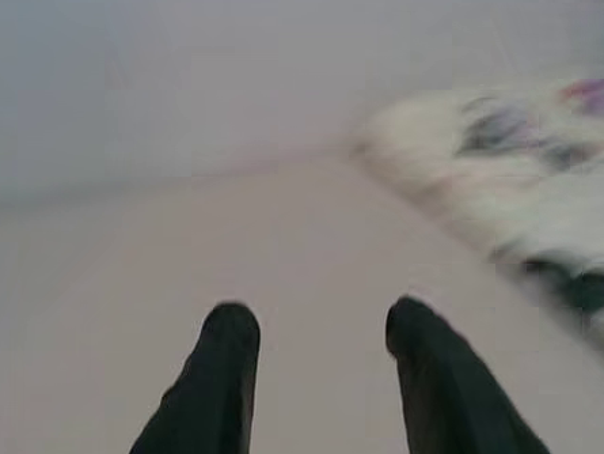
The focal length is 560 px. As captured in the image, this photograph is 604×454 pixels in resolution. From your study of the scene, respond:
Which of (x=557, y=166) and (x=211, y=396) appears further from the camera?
(x=557, y=166)

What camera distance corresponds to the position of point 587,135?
933 mm

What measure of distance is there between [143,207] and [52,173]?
16.7cm

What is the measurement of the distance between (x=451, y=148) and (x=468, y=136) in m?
0.056

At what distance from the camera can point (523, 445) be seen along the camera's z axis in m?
0.069

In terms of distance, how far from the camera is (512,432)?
7.0 centimetres

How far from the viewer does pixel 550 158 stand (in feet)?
2.809

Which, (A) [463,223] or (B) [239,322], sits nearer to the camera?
(B) [239,322]

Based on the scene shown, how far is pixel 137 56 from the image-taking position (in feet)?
2.707

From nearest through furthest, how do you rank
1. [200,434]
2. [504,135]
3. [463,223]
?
[200,434], [463,223], [504,135]

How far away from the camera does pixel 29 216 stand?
82.0 cm

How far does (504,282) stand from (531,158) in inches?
10.16

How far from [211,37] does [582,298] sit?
622mm

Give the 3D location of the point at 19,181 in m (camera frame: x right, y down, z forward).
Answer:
(-0.444, -0.071, 0.854)

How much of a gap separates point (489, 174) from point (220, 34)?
0.452 meters

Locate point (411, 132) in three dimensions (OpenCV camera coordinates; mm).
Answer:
(175, -150, 898)

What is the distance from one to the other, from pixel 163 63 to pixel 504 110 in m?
0.575

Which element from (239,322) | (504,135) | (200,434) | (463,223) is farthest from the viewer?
(504,135)

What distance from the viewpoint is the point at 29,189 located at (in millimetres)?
863

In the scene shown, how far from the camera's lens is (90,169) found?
87.8cm

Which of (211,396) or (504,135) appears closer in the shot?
(211,396)

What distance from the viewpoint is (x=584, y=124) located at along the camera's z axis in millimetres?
963

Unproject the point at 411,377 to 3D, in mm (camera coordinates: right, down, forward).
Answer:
(18, 25, 92)
